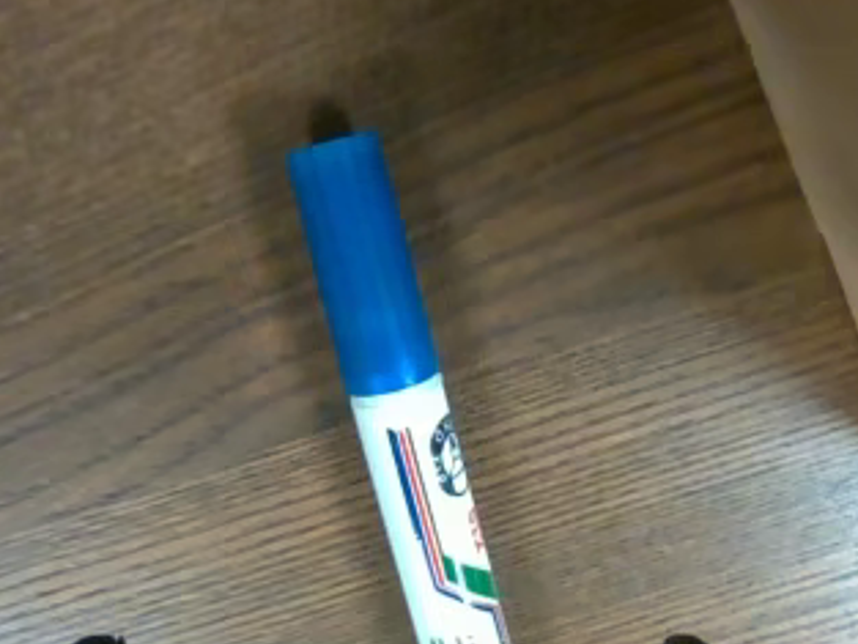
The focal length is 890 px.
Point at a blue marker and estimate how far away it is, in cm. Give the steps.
Location: (354, 226)
Edge pixels: (383, 512), (470, 489)
Apparent span = sqrt((470 - 383)^2 + (512 - 489)^2) = 90 px
Real span ≈ 1.4 cm
Distance = focal length * real span / apparent span = 890 * 1.4 / 90 = 13.8 cm
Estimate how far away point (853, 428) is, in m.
0.15
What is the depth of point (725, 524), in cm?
15.7
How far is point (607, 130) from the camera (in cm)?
14.0
